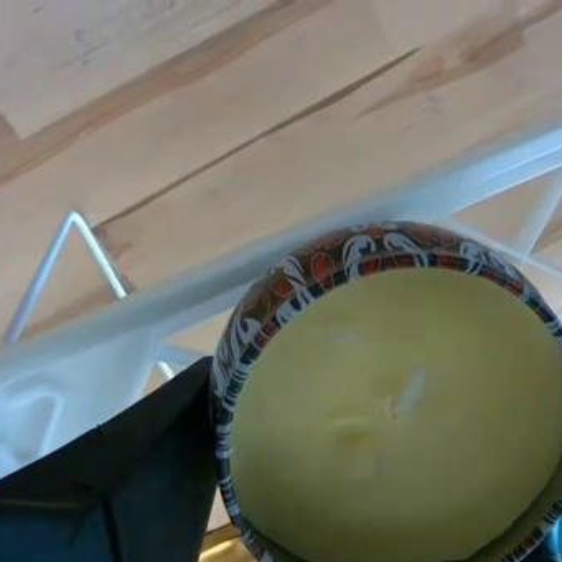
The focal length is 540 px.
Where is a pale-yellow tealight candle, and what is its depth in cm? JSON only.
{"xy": [396, 412], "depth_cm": 8.5}
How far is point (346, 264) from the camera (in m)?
0.075
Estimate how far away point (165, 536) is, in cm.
7.4
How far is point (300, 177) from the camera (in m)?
0.254
